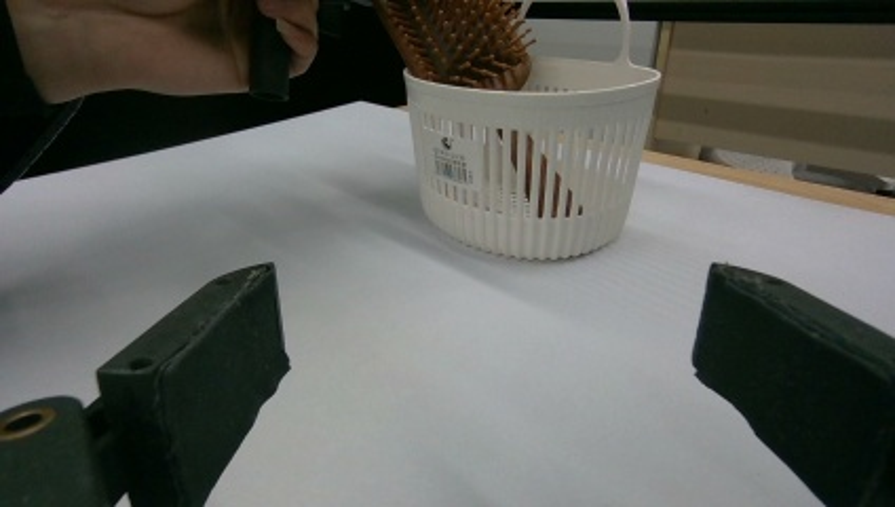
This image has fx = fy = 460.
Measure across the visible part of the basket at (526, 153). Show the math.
Physical size ≈ 14.5 cm
Edge pixels: (421, 188), (651, 110)
Apparent size = √((651 − 421)² + (188 − 110)²) = 243 px
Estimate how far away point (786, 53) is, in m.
1.12
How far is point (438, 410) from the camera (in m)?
0.19
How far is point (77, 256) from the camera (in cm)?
31.1
